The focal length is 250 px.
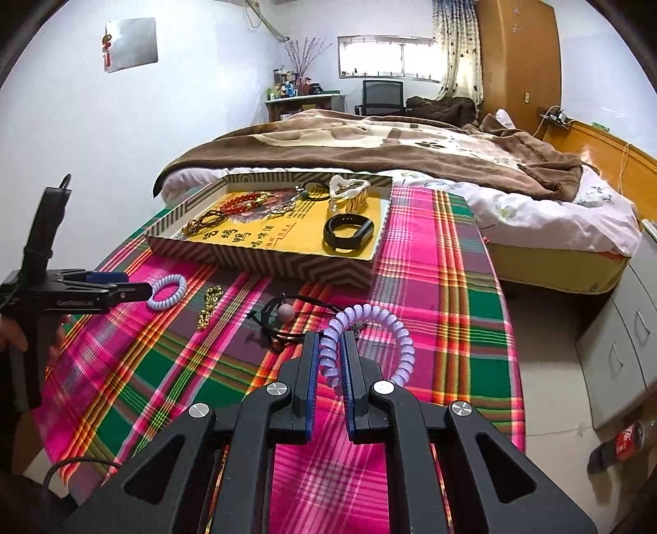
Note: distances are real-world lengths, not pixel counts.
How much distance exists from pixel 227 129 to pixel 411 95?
1857 mm

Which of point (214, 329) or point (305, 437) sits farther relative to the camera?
point (214, 329)

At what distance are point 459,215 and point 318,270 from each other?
9.91 inches

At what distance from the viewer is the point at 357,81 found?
2.12 meters

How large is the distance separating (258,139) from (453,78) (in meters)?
2.27

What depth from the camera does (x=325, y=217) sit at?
13.40 inches

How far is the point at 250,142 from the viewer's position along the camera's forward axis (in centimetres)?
85.7

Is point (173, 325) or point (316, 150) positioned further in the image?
point (316, 150)

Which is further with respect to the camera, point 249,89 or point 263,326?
point 249,89

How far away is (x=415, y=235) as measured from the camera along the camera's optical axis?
0.987 feet

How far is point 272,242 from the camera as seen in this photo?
30.1cm

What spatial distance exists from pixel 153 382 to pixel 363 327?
7.34 inches

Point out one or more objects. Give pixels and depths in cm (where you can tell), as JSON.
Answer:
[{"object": "brown blanket", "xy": [390, 151], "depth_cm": 79.2}, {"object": "black band", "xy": [348, 231]}, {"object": "gold cuff", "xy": [349, 197], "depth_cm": 30.8}, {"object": "lilac coil bracelet", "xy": [369, 328]}, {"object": "cola bottle", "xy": [619, 445]}, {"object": "pink bead", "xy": [283, 314], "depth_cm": 20.4}]

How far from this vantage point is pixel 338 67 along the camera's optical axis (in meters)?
2.06

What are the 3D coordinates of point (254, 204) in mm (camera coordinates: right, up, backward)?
(-115, 113, -379)

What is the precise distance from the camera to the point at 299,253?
0.740 ft

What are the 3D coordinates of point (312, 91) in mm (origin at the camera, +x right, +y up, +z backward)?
(-154, 1983, -2191)

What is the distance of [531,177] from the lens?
68.3 cm
